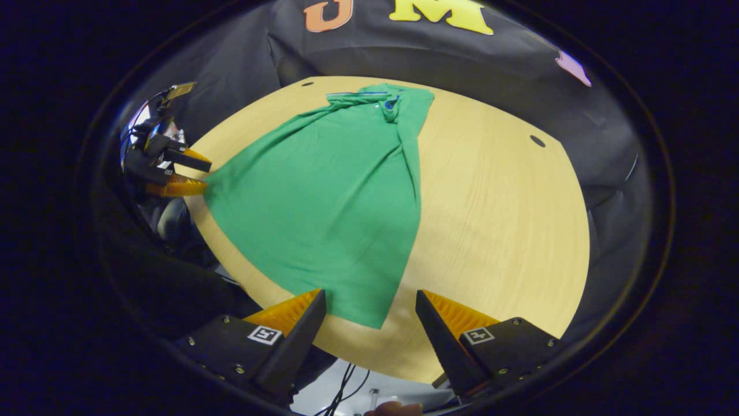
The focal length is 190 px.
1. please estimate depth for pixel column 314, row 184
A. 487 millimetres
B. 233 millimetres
B.
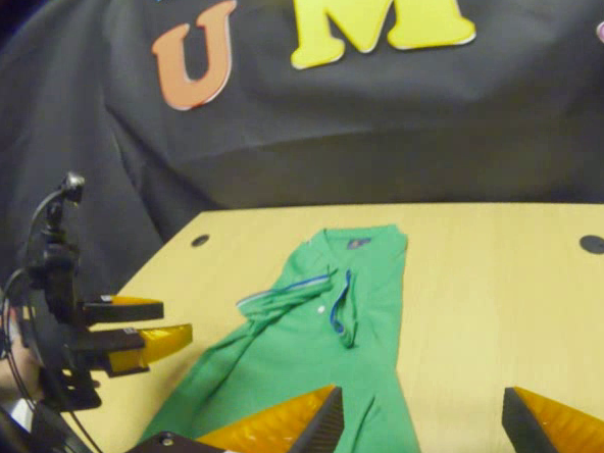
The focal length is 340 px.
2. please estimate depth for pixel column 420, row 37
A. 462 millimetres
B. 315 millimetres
A.
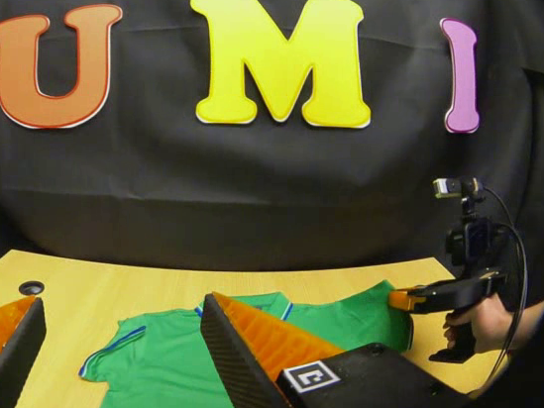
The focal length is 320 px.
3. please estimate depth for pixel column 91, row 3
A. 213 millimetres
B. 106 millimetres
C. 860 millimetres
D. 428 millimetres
D.
